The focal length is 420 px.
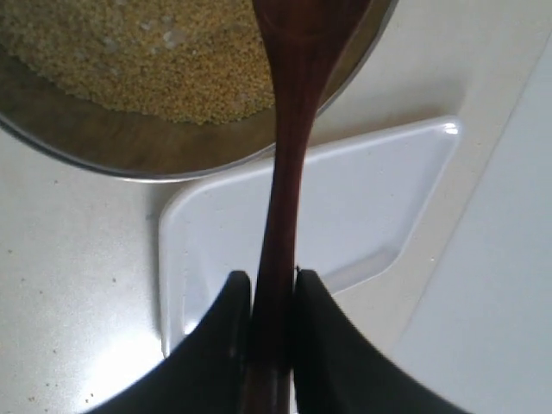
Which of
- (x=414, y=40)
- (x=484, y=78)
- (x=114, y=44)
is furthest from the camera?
(x=484, y=78)

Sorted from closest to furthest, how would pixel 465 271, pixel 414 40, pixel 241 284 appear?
pixel 241 284, pixel 414 40, pixel 465 271

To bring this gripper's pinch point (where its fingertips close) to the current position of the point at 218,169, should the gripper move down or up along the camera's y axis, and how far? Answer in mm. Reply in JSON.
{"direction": "up", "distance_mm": 39}

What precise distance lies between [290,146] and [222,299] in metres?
0.041

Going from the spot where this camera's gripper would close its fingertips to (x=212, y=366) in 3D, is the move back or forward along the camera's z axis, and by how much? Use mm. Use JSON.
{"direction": "back", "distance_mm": 48}

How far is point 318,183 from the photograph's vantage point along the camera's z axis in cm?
31.1

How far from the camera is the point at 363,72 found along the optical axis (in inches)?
10.45

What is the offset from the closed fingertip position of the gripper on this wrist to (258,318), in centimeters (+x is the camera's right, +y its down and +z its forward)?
(-0.3, -0.1, -1.8)

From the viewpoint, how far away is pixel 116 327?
0.290 meters

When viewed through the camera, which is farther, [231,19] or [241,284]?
[231,19]

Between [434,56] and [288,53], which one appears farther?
[434,56]

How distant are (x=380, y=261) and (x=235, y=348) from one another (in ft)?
1.290

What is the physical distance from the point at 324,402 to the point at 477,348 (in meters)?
0.569

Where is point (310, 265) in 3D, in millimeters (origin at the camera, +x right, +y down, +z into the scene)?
(33, 68, 381)

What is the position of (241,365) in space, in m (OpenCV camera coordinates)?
(-0.007, 0.035, 0.085)

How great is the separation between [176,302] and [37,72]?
0.678 feet

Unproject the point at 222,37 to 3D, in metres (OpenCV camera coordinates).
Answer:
(-0.019, -0.055, 0.153)

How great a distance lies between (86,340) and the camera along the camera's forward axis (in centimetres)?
28.3

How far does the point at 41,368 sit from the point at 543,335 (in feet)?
1.544

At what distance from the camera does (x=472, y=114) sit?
0.373 meters

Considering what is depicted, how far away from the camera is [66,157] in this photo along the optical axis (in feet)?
0.396

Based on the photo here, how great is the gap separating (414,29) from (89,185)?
211 millimetres

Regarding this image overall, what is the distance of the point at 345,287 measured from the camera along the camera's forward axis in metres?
0.433

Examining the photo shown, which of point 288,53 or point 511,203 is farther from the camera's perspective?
point 511,203

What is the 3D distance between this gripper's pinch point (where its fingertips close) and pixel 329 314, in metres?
0.031

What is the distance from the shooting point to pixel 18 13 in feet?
0.384

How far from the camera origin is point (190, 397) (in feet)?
0.204
